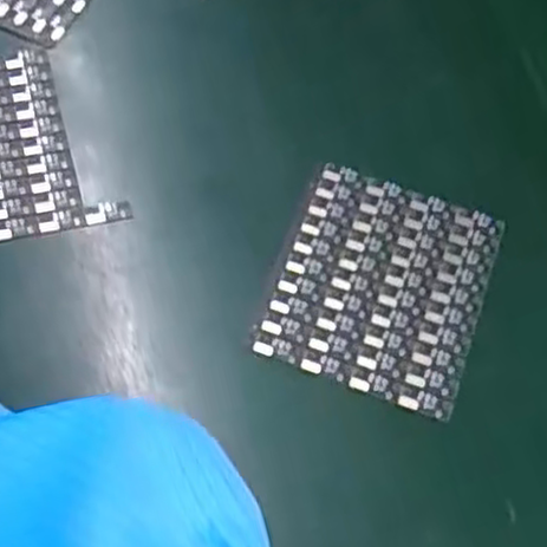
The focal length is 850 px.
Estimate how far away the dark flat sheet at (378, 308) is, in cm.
34.9
